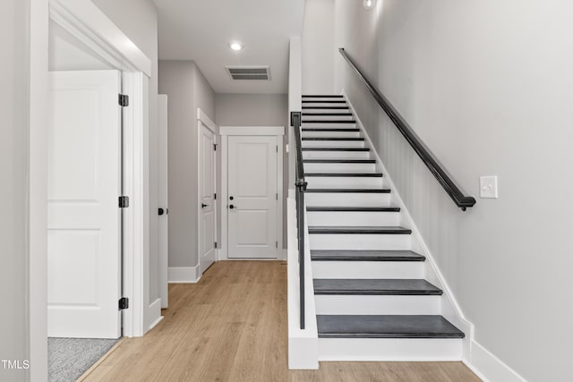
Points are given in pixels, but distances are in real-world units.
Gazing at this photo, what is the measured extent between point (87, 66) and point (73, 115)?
38cm

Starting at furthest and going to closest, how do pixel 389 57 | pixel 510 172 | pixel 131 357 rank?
pixel 389 57 → pixel 131 357 → pixel 510 172

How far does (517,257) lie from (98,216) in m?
2.61

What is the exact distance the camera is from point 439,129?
7.95 feet

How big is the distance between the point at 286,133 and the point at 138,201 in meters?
3.31

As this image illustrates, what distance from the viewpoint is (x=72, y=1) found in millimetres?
1744

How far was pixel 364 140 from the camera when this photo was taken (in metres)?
4.32

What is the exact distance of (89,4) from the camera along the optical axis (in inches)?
74.9

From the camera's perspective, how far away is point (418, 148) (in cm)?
247

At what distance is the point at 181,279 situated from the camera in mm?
4172

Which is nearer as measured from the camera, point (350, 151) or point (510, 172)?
point (510, 172)

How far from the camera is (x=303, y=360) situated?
6.57ft

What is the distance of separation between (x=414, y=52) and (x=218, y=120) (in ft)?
11.2

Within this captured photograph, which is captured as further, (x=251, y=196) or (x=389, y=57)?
(x=251, y=196)

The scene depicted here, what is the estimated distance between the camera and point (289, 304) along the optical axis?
7.26 ft

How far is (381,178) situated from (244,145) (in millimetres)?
2640

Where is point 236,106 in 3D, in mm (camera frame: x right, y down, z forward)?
(-789, -1336, 5562)

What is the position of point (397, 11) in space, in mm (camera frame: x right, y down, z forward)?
(1031, -1679, 3270)

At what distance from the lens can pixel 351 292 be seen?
234cm

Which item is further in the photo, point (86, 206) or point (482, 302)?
point (86, 206)

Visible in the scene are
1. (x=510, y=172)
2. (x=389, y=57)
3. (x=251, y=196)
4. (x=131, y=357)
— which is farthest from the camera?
(x=251, y=196)

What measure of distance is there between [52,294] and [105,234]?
1.94ft

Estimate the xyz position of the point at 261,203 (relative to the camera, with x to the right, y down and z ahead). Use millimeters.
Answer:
(-387, 197, 5516)
